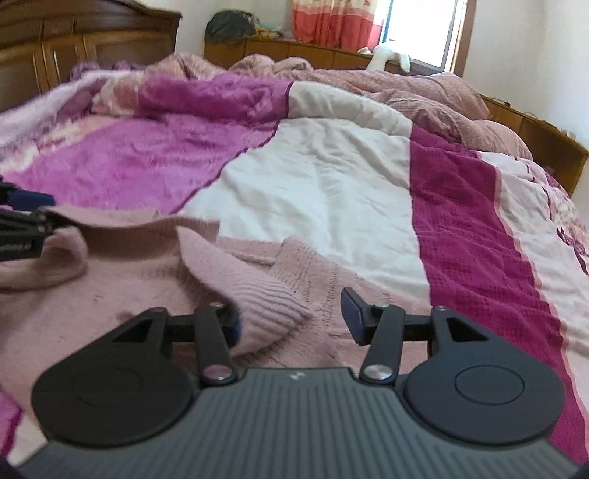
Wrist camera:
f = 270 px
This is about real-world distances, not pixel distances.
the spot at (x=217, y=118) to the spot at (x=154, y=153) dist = 0.198 m
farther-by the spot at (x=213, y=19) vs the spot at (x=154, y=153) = 1.438 m
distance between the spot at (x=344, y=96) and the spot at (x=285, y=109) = 0.132 m
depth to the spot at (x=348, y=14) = 1.770 m
